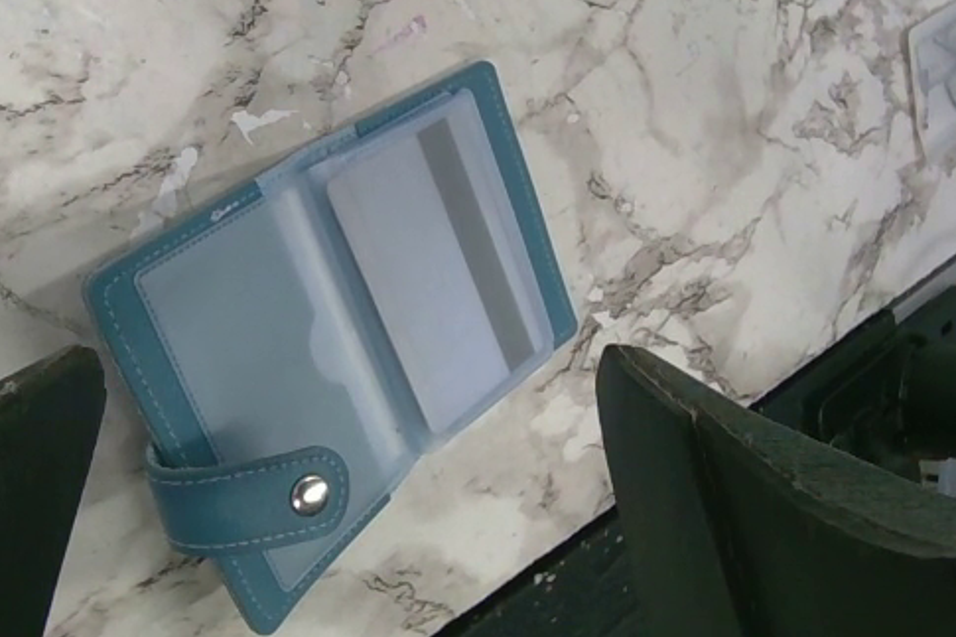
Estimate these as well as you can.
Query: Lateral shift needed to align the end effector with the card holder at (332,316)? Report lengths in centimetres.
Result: Left: 1.0 cm.
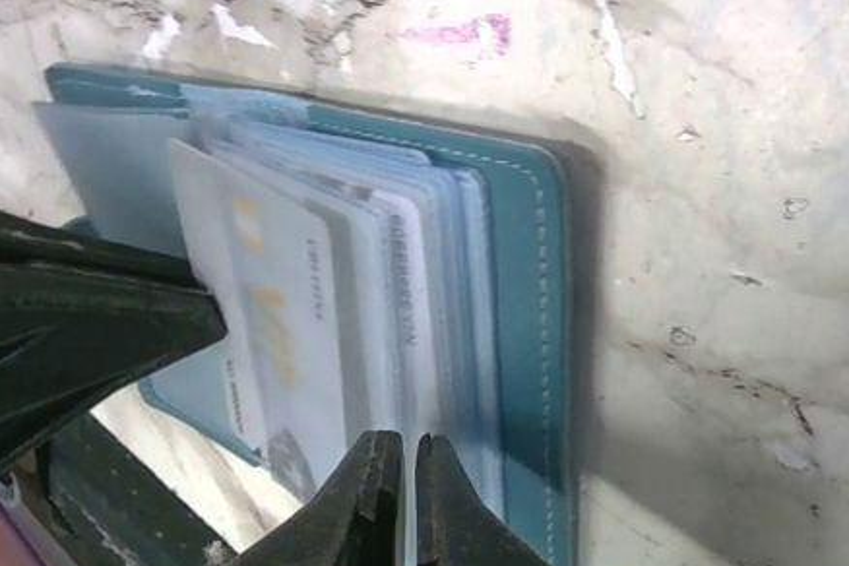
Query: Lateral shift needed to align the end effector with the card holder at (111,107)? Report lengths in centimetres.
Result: Left: 7.1 cm.
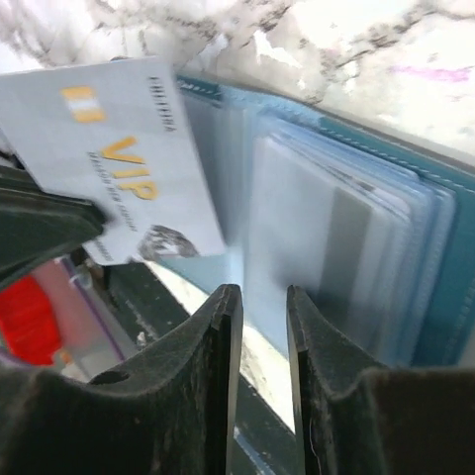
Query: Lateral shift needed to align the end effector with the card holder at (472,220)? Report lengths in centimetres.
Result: Right: 4.9 cm.
